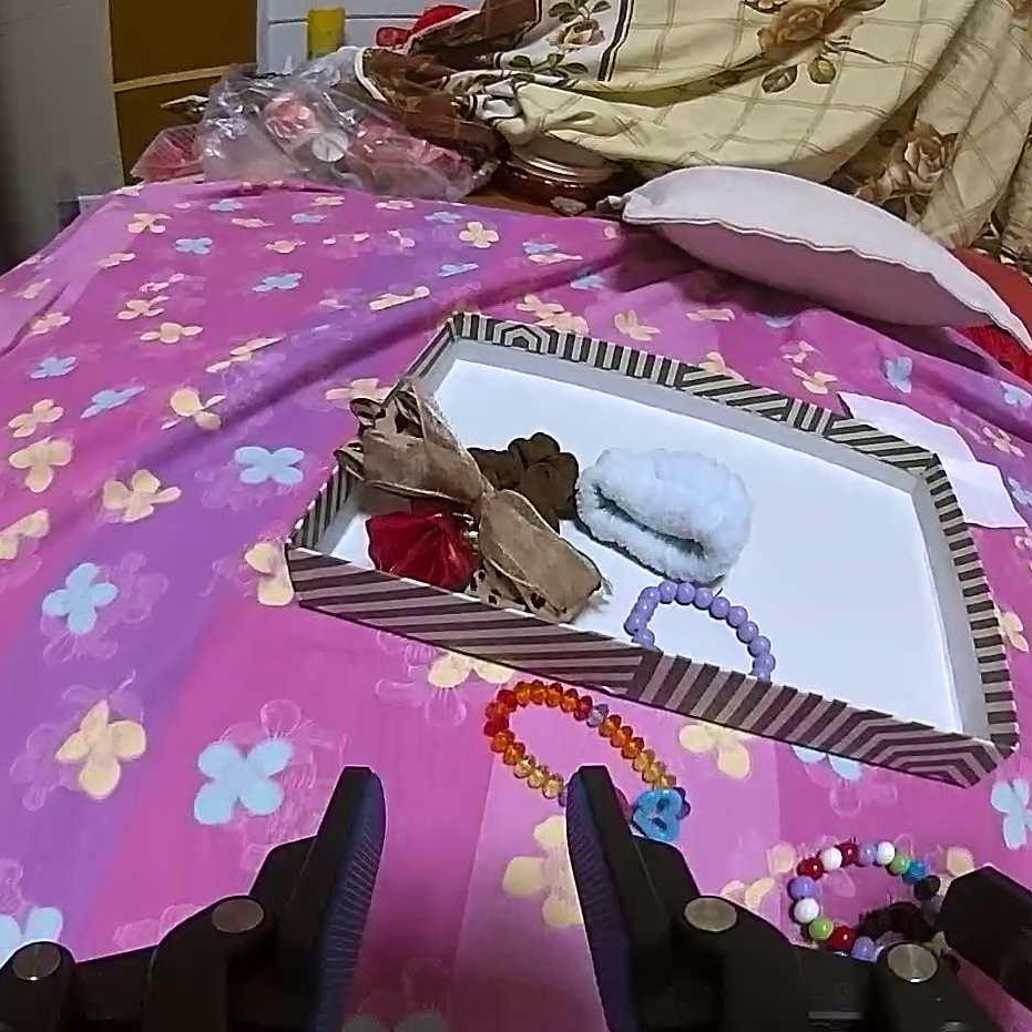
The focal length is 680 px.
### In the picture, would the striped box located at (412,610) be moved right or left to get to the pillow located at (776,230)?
right

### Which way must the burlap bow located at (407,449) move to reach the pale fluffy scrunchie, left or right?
right

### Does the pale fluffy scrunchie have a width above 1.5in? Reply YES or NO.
YES

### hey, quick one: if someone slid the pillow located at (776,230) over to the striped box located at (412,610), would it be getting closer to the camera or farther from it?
closer

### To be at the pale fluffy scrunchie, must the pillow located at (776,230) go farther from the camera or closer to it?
closer

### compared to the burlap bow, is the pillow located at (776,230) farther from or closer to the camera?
farther

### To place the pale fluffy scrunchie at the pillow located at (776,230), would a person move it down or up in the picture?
up

